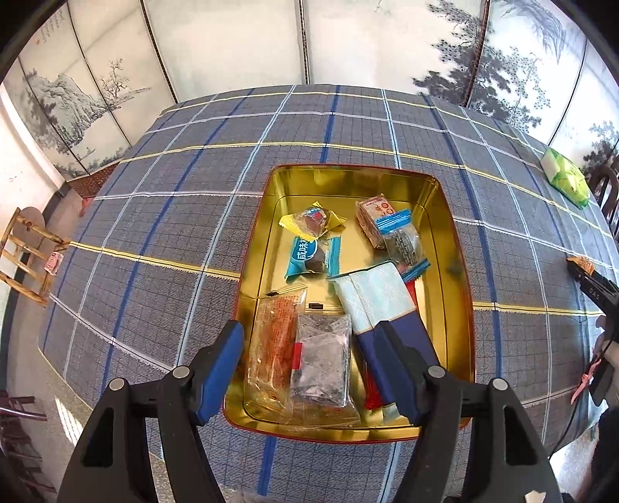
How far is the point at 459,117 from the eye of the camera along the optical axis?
0.37 m

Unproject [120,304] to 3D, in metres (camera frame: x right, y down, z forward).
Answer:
(-0.227, 0.050, 0.219)

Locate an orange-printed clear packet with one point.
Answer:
(277, 340)

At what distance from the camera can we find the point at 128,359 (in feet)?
0.62

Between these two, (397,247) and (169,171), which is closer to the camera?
(397,247)

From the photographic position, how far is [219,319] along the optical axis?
0.21 meters

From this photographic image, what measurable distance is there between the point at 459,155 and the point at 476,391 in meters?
0.37

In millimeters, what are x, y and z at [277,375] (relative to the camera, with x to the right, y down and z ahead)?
(-21, 77, 150)

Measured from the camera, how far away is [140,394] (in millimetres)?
59

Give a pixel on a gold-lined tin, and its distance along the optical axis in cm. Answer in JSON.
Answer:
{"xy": [452, 248], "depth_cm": 18.5}

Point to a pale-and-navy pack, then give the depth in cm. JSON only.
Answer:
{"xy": [377, 305], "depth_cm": 17.4}

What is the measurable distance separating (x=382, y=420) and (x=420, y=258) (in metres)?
0.14

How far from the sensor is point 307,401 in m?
0.13

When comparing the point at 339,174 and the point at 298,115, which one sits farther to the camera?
the point at 298,115

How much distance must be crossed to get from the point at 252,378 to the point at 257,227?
12.1cm

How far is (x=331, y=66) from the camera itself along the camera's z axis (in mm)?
514

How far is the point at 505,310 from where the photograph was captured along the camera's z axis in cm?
18.7

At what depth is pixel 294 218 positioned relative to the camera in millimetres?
218

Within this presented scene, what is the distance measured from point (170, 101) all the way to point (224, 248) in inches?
32.61

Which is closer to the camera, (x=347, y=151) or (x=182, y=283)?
(x=182, y=283)
